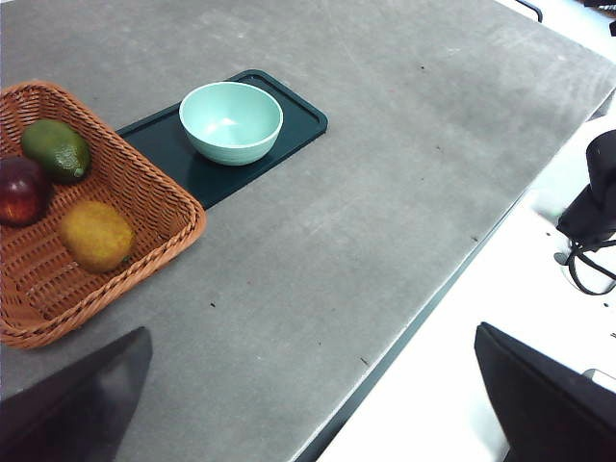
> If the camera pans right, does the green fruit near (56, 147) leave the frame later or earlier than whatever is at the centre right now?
earlier
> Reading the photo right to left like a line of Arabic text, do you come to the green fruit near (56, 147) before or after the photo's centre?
after
